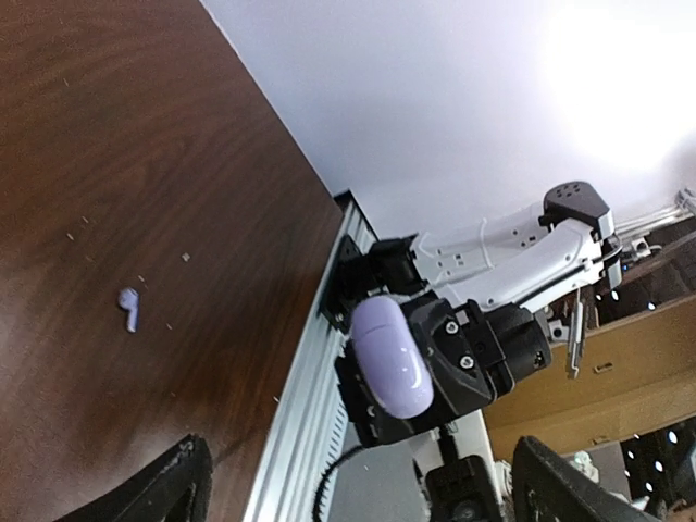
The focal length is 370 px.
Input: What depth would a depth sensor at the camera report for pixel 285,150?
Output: Approx. 58.4 cm.
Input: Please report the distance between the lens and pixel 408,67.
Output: Approx. 57.3 cm.
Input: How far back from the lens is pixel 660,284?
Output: Approx. 332.7 cm.
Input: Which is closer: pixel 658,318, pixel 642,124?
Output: Pixel 642,124.
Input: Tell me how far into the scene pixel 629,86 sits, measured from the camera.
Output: Approx. 50.1 cm.
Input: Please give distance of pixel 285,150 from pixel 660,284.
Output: Approx. 463.0 cm.
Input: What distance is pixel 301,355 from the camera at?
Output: Approx. 45.7 cm.
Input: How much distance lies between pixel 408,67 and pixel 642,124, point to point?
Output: Approx. 48.3 cm.
